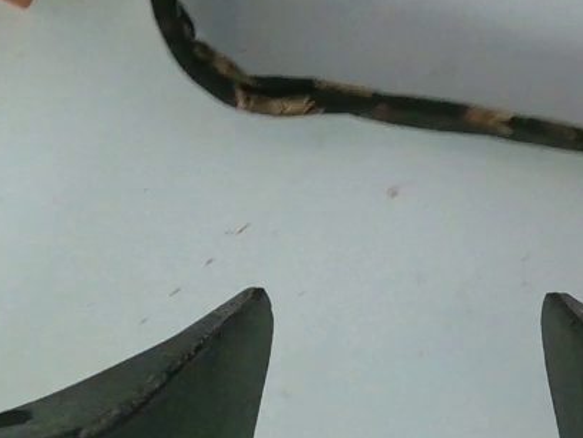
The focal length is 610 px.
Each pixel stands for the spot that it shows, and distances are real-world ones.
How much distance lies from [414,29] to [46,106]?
0.411 feet

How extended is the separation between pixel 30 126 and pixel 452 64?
0.473 ft

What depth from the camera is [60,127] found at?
0.211m

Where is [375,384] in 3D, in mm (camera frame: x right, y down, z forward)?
(34, 66, 241)

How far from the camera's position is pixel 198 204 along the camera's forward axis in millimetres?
221

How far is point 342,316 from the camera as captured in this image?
23.5 cm

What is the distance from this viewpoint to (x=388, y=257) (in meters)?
0.234

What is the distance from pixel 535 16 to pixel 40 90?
0.578 feet

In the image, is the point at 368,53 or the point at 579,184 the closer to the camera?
the point at 368,53

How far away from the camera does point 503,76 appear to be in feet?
0.753

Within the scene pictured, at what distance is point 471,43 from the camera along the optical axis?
22.6cm

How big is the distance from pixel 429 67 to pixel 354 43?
3.0 cm

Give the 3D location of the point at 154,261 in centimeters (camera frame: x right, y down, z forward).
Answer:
(-4.5, 1.5, 22.2)

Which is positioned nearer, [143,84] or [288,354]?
[143,84]

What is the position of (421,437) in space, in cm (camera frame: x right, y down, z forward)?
(5.4, 9.1, 24.9)

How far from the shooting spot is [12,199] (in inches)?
8.39

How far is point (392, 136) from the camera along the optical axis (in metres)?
0.227

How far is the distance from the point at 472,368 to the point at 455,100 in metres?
0.111

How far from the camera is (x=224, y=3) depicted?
21.2cm

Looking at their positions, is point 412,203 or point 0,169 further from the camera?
point 412,203

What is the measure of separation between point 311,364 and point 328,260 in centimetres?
4.1
